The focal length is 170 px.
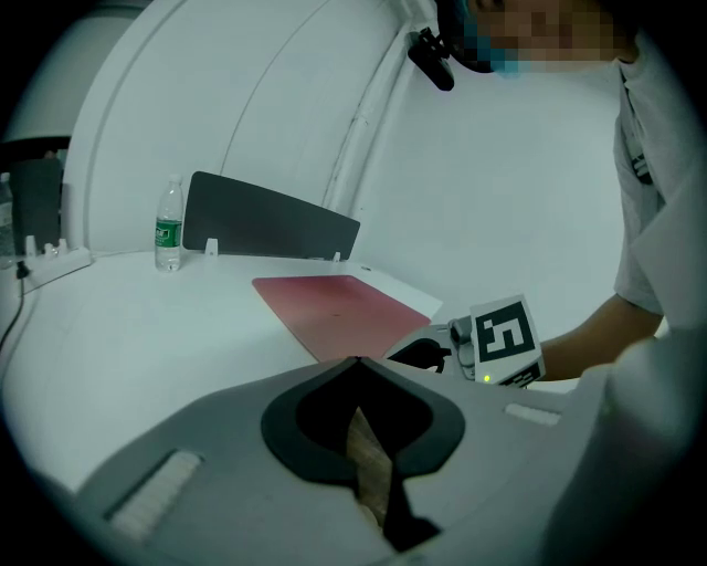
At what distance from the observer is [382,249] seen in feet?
3.55

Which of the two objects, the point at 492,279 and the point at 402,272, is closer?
the point at 492,279

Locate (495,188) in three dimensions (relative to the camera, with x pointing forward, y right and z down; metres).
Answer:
(0.686, 0.769, -0.506)

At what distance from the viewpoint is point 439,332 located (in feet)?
0.67

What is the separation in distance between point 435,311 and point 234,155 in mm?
1016

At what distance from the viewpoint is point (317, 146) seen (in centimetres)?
66.4

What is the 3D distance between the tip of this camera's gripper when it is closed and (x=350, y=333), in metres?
0.24

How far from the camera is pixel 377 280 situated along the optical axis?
33.52 inches

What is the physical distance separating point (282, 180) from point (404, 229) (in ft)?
2.42

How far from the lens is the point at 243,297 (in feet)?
1.06

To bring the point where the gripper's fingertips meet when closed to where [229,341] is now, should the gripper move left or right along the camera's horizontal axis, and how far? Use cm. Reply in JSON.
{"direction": "left", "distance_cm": 19.9}

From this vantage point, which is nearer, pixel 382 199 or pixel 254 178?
pixel 254 178

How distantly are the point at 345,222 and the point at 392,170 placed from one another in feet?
1.86

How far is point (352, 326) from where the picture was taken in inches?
14.70

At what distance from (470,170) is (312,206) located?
2.984 feet

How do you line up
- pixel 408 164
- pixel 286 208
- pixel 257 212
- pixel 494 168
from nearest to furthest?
pixel 257 212 → pixel 286 208 → pixel 494 168 → pixel 408 164

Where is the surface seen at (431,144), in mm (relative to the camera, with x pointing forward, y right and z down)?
(847, 491, -883)

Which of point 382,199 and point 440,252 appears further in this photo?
point 382,199

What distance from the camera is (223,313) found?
25.6 centimetres

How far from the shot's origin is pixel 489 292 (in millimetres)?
747

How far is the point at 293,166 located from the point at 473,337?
0.85 m

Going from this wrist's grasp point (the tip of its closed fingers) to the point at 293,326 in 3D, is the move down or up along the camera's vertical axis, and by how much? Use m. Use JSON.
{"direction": "down", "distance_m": 0.035}

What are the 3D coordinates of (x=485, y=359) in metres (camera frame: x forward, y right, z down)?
(0.120, 0.117, 0.072)

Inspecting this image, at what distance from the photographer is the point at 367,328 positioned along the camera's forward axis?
382 millimetres

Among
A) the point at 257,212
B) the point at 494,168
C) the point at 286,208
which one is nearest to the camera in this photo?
the point at 257,212

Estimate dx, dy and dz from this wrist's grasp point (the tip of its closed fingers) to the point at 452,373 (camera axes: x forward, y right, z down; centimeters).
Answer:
(5.0, 10.2, 5.3)

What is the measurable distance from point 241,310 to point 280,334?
0.10 meters
